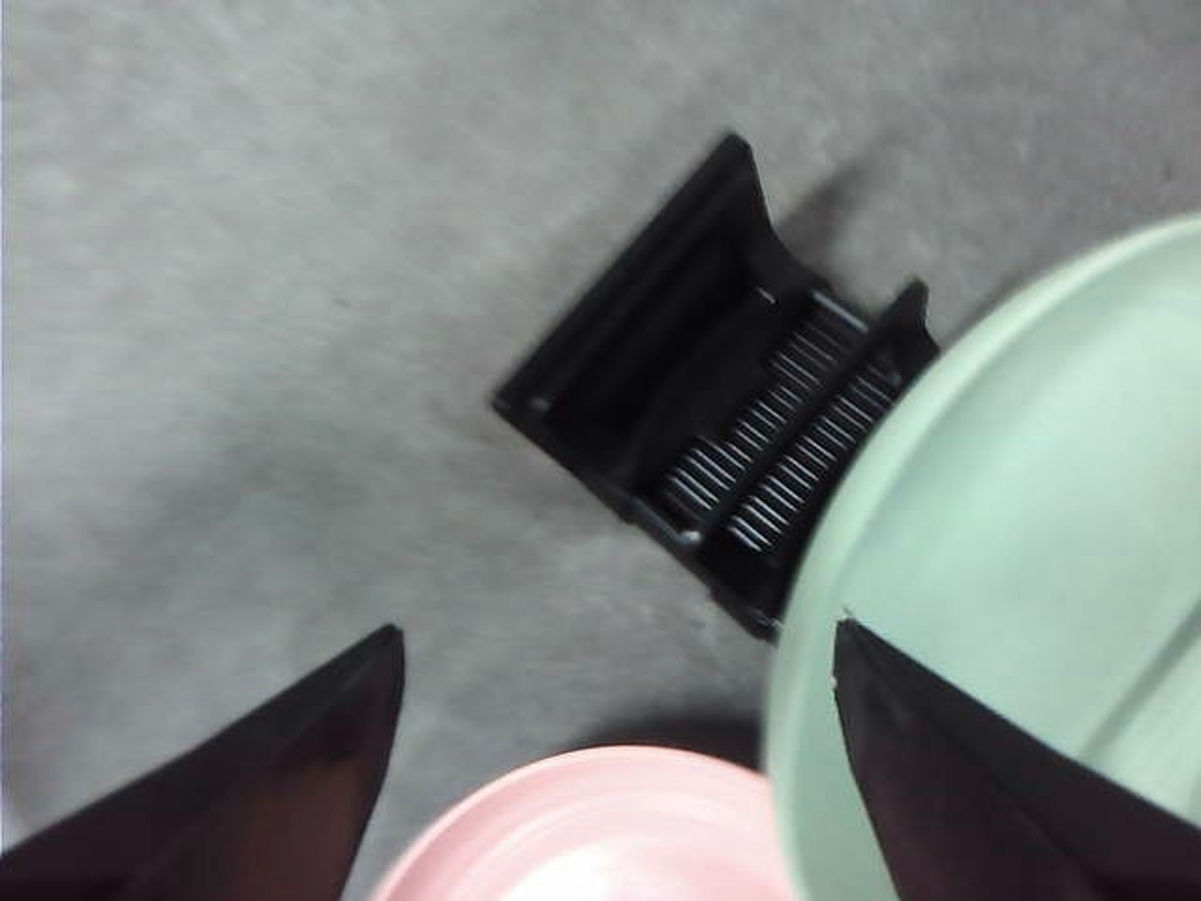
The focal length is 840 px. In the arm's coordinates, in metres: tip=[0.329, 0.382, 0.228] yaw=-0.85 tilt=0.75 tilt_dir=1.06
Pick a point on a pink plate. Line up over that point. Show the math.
Pink plate: at (601, 826)
Spot straight below the gripper: (772, 704)
Error right in the image ≈ -0.055 m
Error up in the image ≈ -0.038 m
Image right, in the arm's axes = (cos(yaw), sin(yaw)) = (cos(-0.85), sin(-0.85)) = (0.660, -0.751)
Image up, in the arm's axes = (-sin(yaw), cos(yaw)) = (0.751, 0.660)
Move = error right × image right + error up × image up = -0.055 × (0.660, -0.751) + (-0.038) × (0.751, 0.660) = (-0.065, 0.016) m
Target = tip + move = (0.329, 0.382) + (-0.065, 0.016) = (0.264, 0.398) m
Distance to move = √((-0.065)² + 0.016²) = 0.067 m
Already lined up (within 0.02 m)? 0.067 ≥ 0.02, so no
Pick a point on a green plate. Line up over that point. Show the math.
Green plate: at (1014, 565)
Spot straight below the gripper: (772, 704)
Error right in the image ≈ 0.068 m
Error up in the image ≈ 0.029 m
Image right, in the arm's axes = (cos(yaw), sin(yaw)) = (cos(-0.85), sin(-0.85)) = (0.660, -0.751)
Image up, in the arm's axes = (-sin(yaw), cos(yaw)) = (0.751, 0.660)
Move = error right × image right + error up × image up = 0.068 × (0.660, -0.751) + 0.029 × (0.751, 0.660) = (0.067, -0.032) m
Target = tip + move = (0.329, 0.382) + (0.067, -0.032) = (0.396, 0.350) m
Distance to move = √(0.067² + (-0.032)²) = 0.074 m
Already lined up (within 0.02 m)? 0.074 ≥ 0.02, so no
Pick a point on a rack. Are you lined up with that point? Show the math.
Rack: at (695, 395)
Spot straight below the gripper: (772, 704)
Error right in the image ≈ -0.018 m
Error up in the image ≈ 0.102 m
Image right, in the arm's axes = (cos(yaw), sin(yaw)) = (cos(-0.85), sin(-0.85)) = (0.660, -0.751)
Image up, in the arm's axes = (-sin(yaw), cos(yaw)) = (0.751, 0.660)
Move = error right × image right + error up × image up = -0.018 × (0.660, -0.751) + 0.102 × (0.751, 0.660) = (0.065, 0.081) m
Target = tip + move = (0.329, 0.382) + (0.065, 0.081) = (0.394, 0.463) m
Distance to move = √(0.065² + 0.081²) = 0.104 m
Lined up (within 0.02 m)? 0.104 ≥ 0.02, so no
